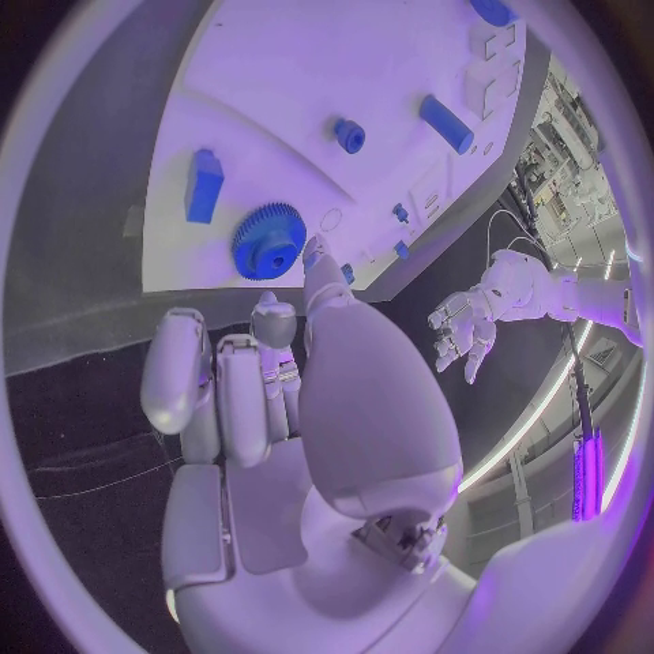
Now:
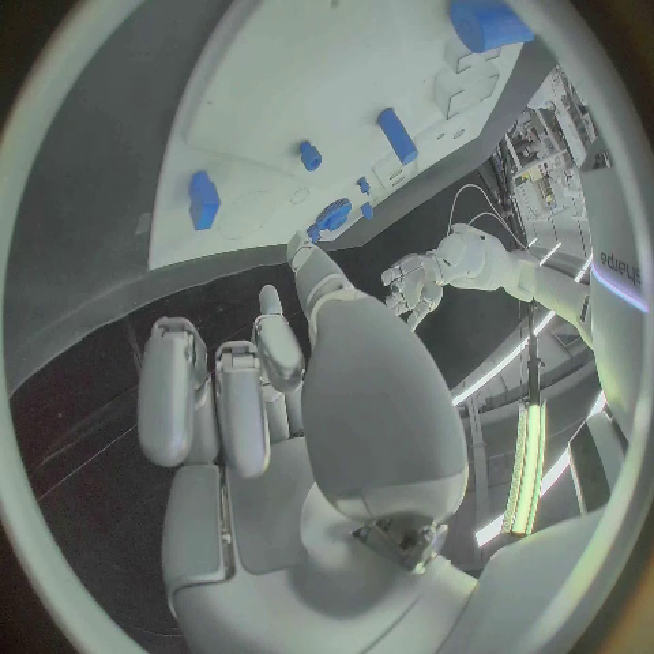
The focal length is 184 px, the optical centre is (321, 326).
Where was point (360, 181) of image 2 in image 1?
[397, 208]
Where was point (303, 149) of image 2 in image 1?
[339, 129]
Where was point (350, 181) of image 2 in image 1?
[387, 208]
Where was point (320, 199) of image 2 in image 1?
[355, 229]
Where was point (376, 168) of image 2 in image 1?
[413, 191]
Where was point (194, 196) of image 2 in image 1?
[192, 175]
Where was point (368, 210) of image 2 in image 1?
[403, 250]
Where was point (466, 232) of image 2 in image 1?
[511, 255]
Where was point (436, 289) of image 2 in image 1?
[489, 326]
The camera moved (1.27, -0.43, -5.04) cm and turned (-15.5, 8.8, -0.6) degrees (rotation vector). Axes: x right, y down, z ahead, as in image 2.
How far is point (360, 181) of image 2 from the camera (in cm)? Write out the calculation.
Same point in image 1: (397, 208)
Lens distortion: too large to triangulate
Depth ≈ 22.0 cm
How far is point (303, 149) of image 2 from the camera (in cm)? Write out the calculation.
Same point in image 1: (339, 129)
Lens distortion: too large to triangulate
Depth ≈ 9.9 cm
